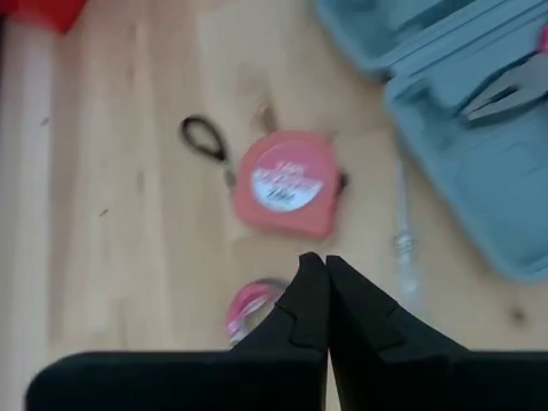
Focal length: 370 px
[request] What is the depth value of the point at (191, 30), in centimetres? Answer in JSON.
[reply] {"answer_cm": 28.7}
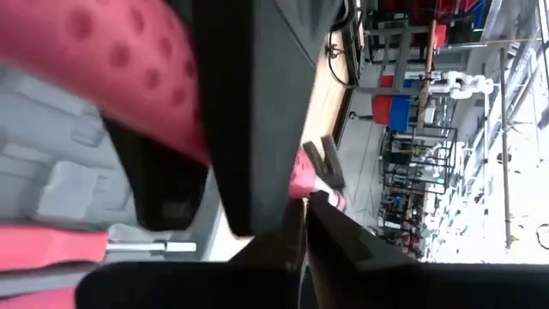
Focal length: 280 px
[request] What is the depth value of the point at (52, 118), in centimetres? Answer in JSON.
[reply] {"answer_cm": 14.3}
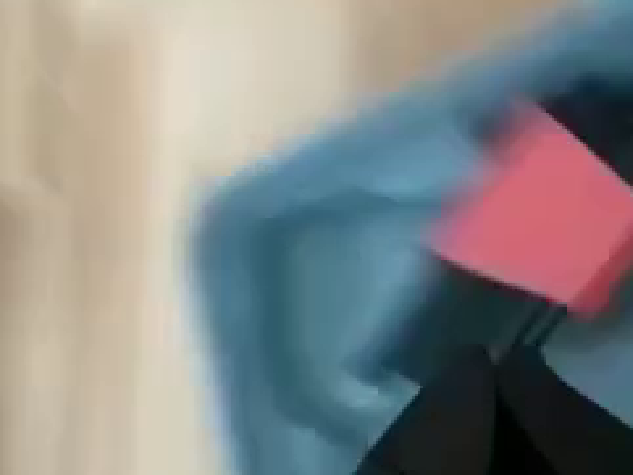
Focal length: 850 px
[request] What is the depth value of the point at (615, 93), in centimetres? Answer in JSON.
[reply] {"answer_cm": 13.8}
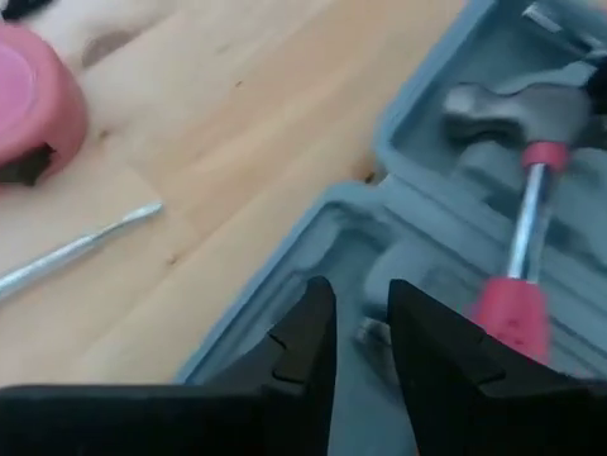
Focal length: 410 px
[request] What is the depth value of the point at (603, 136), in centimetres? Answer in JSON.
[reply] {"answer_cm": 13.2}
